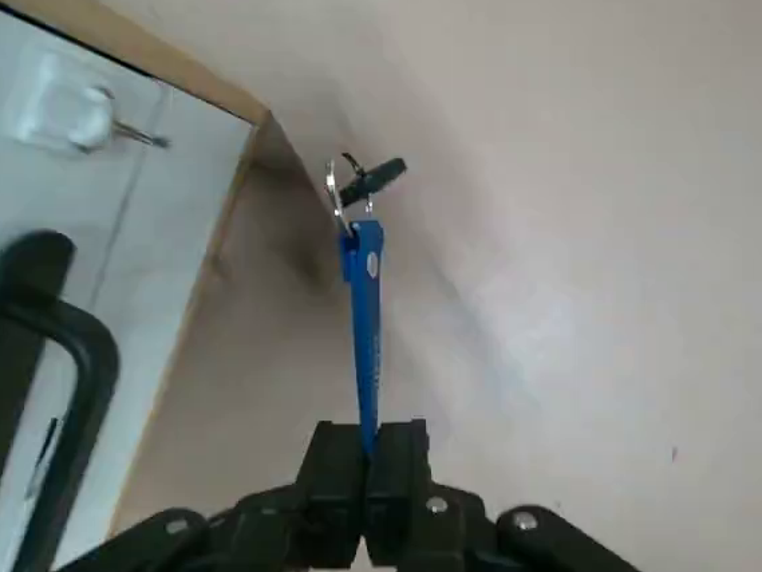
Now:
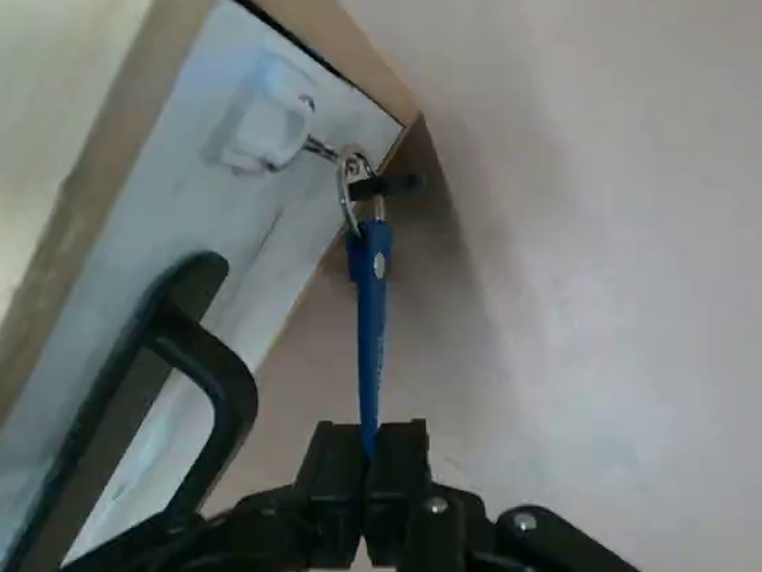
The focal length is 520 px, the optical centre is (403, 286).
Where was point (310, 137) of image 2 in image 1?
[119, 124]
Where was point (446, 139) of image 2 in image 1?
[296, 127]
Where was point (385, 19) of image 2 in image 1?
[217, 31]
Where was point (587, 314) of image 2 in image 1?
[453, 256]
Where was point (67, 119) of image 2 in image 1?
out of view
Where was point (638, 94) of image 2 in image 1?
[449, 57]
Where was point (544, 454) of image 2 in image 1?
[447, 391]
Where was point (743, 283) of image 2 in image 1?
[575, 200]
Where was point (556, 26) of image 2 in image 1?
[367, 11]
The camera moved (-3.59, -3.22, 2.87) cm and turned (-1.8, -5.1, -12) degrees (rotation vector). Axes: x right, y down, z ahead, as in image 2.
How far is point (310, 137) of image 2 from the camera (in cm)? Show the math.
Match in image 1: (119, 124)
Lens distortion: small
With the camera's turn undone = (119, 124) rotated by (1.8, 5.1, 12) degrees = (213, 63)
Shift in x = 213 - 310 = -97 px
Pixels from centre = 213 - 403 = -190 px
Depth = (focal length · move right - pixels from centre · move ahead) / shift = (520 · (-3.59) - (-190) · 2.87) / (-97) = (-1866.8 - (-545.3)) / (-97) = -1321.5 / (-97) = 13.6 cm
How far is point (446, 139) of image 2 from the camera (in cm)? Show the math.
Match in image 1: (296, 127)
Lens distortion: small
With the camera's turn undone = (296, 127) rotated by (1.8, 5.1, 12) degrees = (379, 97)
Shift in x = 379 - 446 = -67 px
Pixels from centre = 379 - 403 = -24 px
Depth = (focal length · move right - pixels from centre · move ahead) / shift = (520 · (-3.59) - (-24) · 2.87) / (-67) = (-1866.8 - (-68.88)) / (-67) = -1797.92 / (-67) = 26.8 cm
